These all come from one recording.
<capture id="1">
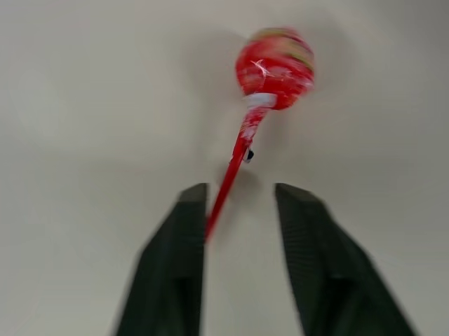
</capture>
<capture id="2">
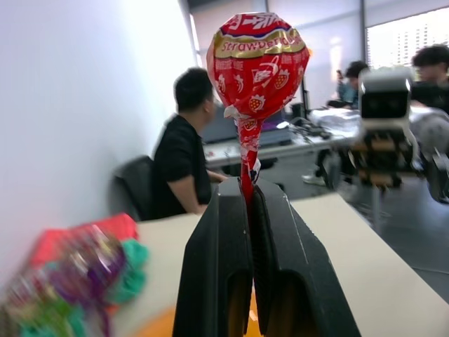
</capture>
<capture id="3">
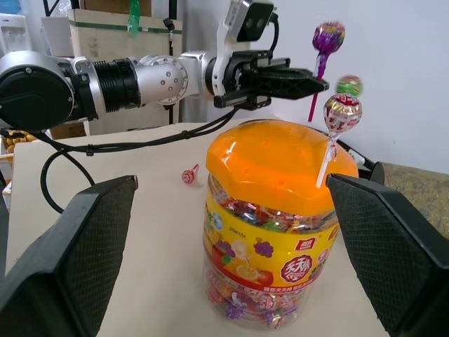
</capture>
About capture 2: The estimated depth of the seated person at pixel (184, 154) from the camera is 97.5 cm.
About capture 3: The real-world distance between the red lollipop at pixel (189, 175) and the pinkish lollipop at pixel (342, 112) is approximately 38.6 cm.
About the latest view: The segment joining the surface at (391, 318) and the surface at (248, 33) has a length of 29.0 cm.
